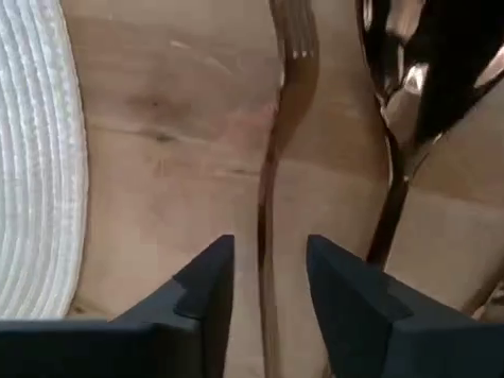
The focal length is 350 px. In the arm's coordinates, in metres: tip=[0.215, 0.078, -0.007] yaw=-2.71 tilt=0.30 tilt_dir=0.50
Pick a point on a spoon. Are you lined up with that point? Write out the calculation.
Spoon: pixel (394, 126)
Going straight down, the gripper lands at: (279, 242)
Gap right in the picture ≈ 0.030 m
Gap up in the picture ≈ 0.040 m
Picture right, in the arm's axes = (cos(yaw), sin(yaw)) = (cos(-2.71), sin(-2.71)) = (-0.908, -0.418)
Picture up, in the arm's axes = (-sin(yaw), cos(yaw)) = (0.418, -0.908)
Move = gap right × picture right + gap up × picture up = 0.030 × (-0.908, -0.418) + 0.040 × (0.418, -0.908) = (-0.011, -0.049) m
New position = tip + move = (0.215, 0.078) + (-0.011, -0.049) = (0.204, 0.029) m
Distance to move = √((-0.011)² + (-0.049)²) = 0.050 m
Lined up (within 0.02 m)? 0.050 ≥ 0.02, so no
